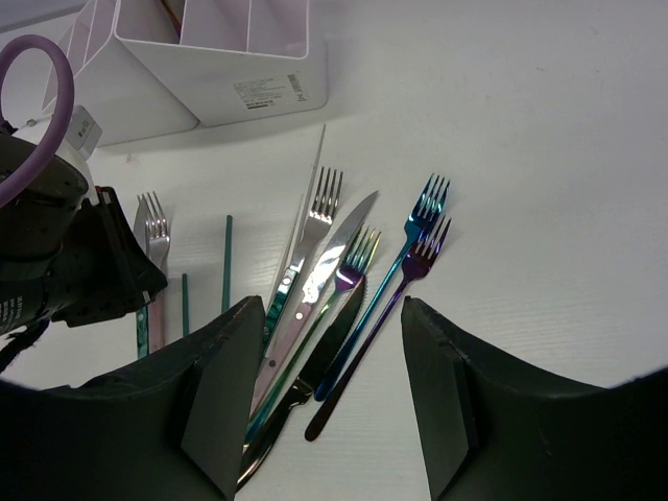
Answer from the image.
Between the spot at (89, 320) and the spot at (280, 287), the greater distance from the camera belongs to the spot at (280, 287).
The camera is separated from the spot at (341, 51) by 17 inches.
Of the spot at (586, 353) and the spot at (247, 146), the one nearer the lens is the spot at (586, 353).
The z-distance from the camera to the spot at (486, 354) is 4 inches.
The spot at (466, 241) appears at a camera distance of 13 inches.
